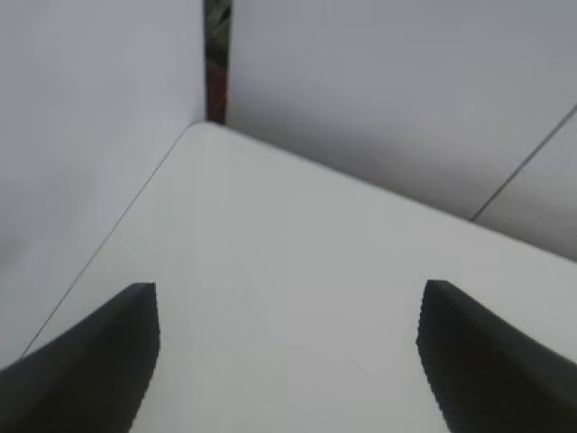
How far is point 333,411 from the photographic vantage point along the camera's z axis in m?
0.444

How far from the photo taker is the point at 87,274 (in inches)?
18.79

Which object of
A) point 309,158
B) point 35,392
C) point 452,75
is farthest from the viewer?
point 309,158

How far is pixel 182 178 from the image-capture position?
56.0 centimetres

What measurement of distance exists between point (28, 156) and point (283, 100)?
1.169 ft

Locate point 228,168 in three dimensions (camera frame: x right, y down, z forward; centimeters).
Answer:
(-8.2, -4.5, 57.9)

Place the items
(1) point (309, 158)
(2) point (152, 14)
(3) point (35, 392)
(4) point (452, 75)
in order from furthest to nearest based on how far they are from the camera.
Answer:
(1) point (309, 158) > (4) point (452, 75) > (2) point (152, 14) > (3) point (35, 392)

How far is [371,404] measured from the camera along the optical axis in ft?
1.486

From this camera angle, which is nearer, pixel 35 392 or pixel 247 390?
pixel 35 392

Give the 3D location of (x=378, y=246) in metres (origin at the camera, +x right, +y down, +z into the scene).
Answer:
(0.099, 0.050, 0.552)

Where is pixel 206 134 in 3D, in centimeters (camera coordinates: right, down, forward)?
(-11.4, -9.0, 60.2)

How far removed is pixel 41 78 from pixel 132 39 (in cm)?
11.1

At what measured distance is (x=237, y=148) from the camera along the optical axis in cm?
59.8

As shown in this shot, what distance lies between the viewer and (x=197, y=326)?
46.6 cm

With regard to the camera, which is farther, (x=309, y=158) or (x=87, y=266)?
(x=309, y=158)

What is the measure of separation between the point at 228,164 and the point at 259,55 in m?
0.144

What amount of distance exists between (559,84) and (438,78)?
12.2 cm

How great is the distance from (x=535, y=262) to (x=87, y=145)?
52.3 cm

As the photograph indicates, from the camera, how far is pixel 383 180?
684mm

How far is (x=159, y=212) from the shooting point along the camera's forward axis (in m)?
0.529

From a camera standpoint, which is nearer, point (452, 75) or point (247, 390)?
point (247, 390)

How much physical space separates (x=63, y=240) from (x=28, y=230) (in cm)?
5.4

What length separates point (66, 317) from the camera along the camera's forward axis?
0.452 metres
